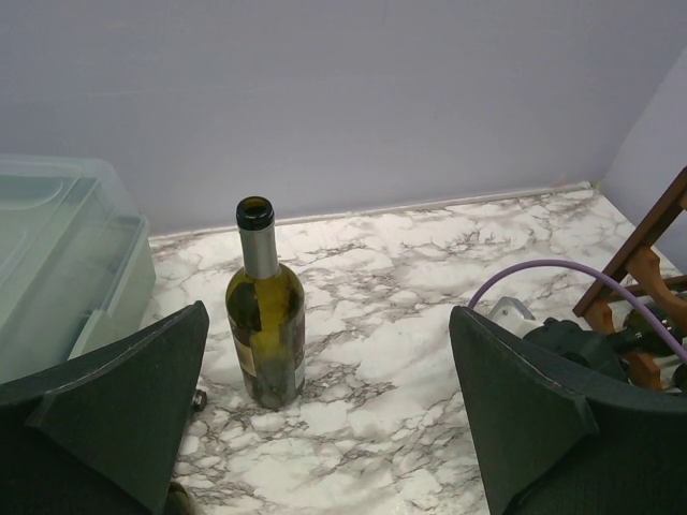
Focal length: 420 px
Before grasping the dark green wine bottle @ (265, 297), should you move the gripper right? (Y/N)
N
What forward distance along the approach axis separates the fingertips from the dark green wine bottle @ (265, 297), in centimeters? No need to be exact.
13 cm
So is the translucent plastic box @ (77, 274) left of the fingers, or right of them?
left
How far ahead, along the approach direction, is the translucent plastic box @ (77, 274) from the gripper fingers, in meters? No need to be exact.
0.18 m
